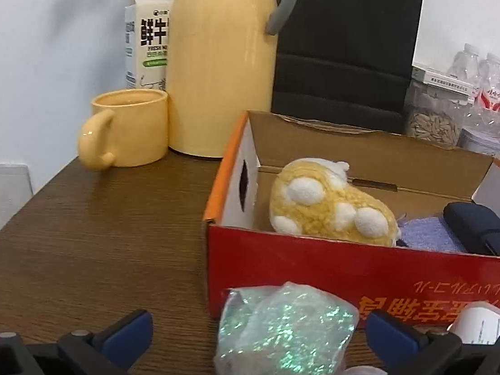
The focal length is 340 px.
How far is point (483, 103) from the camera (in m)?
0.528
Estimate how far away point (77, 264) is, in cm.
22.9
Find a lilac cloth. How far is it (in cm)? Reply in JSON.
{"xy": [429, 235], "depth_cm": 29.3}
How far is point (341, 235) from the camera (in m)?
0.230
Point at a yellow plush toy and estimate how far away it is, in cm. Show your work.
Location: (330, 208)
Opposite edges: (270, 192), (388, 207)
Apparent size = sqrt((388 - 270)^2 + (207 - 192)^2) = 119 px
Real size: about 8.9 cm
Distance = focal length * real size / apparent size = 340 * 8.9 / 119 = 25.4 cm
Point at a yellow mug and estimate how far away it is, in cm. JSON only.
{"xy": [127, 131], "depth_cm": 34.5}
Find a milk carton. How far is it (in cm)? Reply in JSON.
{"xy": [151, 36], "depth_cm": 39.7}
